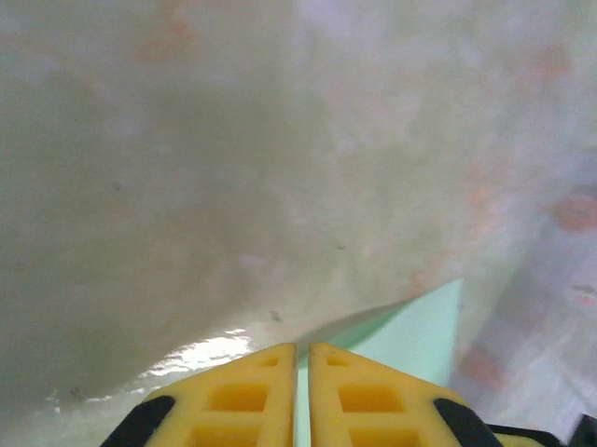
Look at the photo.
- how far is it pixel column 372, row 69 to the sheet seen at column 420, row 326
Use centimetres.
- Looks like 10.9 centimetres.
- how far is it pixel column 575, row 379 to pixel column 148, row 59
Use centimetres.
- Looks like 42.6 centimetres.
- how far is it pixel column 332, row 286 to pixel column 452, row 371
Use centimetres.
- Looks like 11.0 centimetres.
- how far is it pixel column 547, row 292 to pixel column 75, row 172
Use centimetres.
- Looks like 27.5 centimetres.
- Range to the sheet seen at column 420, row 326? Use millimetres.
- 159 millimetres or so.
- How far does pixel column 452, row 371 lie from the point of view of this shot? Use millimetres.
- The depth is 188 millimetres.
